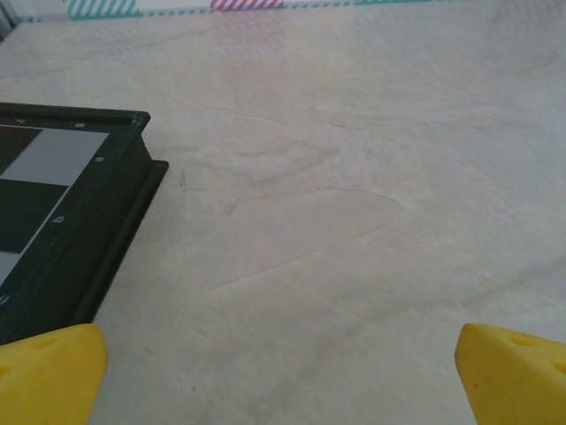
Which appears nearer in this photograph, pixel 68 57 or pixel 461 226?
pixel 461 226

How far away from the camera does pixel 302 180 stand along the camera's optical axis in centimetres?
22.3

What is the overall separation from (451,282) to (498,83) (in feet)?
0.657

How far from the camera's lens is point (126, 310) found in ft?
0.564

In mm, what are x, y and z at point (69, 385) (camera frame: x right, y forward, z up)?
(-48, 79, -39)

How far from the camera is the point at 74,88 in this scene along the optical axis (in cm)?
30.2

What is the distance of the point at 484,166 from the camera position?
224 millimetres

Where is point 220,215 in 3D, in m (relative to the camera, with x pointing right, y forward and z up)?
(-0.034, 0.207, -0.001)

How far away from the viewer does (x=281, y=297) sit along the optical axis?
17.3cm

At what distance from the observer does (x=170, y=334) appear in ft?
0.537

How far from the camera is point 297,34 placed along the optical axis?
34.9 centimetres

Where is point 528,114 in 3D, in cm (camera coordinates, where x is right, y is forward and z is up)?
(18.6, 25.5, 7.3)

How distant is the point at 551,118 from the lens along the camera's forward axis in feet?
0.825

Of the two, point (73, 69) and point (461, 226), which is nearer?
point (461, 226)

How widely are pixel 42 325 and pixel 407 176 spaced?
0.680 feet

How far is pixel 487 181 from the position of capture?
8.50 inches

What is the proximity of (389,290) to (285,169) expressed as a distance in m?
0.101

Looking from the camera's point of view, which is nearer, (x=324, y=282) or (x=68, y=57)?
(x=324, y=282)

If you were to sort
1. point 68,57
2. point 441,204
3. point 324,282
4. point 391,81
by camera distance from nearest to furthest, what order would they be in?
point 324,282 → point 441,204 → point 391,81 → point 68,57

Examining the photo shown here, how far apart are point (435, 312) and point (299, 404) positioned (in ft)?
0.251

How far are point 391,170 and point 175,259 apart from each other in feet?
0.473

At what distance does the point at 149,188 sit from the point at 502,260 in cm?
20.4

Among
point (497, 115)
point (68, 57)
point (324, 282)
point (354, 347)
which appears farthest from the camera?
point (68, 57)
